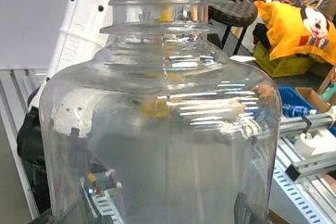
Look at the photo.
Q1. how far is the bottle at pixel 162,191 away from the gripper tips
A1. roughly 0.070 metres

